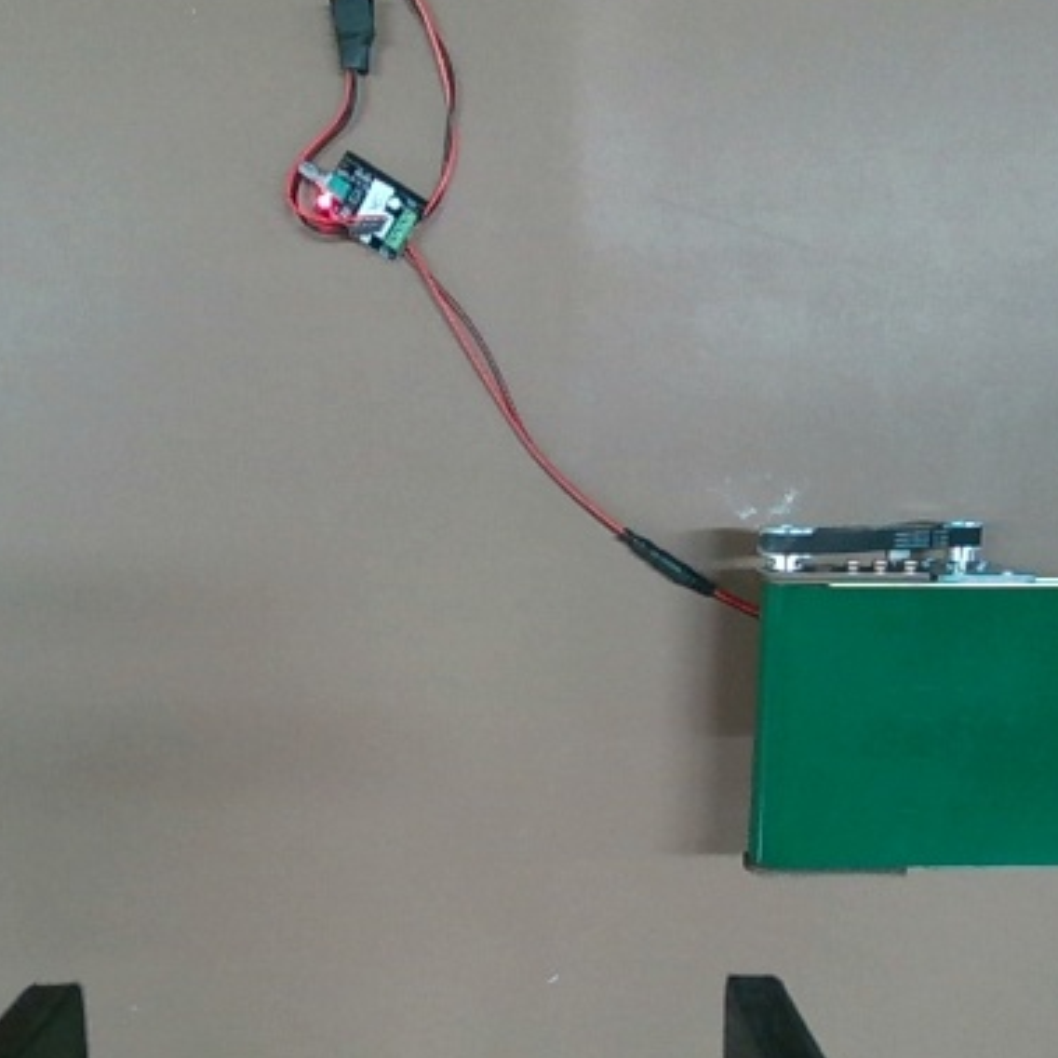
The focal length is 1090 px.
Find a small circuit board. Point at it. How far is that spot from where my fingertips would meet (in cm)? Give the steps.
Where the fingertips would meet: pixel (412, 1004), depth ≈ 16.4 cm
Small circuit board: pixel (381, 207), depth ≈ 55.1 cm
Ahead = object depth - fingertip depth = 55.1 - 16.4 = 38.7 cm
Right of the fingertips ≈ -4.1 cm
Down from the fingertips ≈ -26.0 cm
Distance = √(ahead² + right² + down²) = √(38.7² + (-4.1)² + (-26.0)²) = 46.8 cm
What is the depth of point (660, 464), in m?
0.587
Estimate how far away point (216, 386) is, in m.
0.578
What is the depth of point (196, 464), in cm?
58.6
